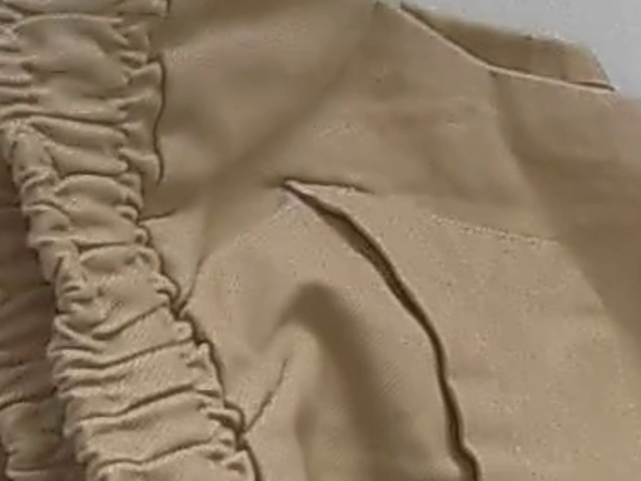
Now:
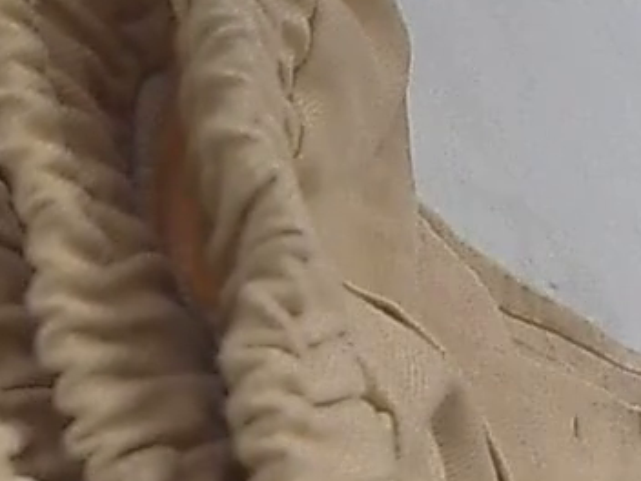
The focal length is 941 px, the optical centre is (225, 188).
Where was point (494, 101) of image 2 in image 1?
out of view
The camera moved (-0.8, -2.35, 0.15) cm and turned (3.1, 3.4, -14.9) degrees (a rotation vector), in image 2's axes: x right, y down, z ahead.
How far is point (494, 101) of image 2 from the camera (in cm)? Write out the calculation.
Same point in image 1: out of view, so can't triangulate
Estimated depth: about 42.3 cm
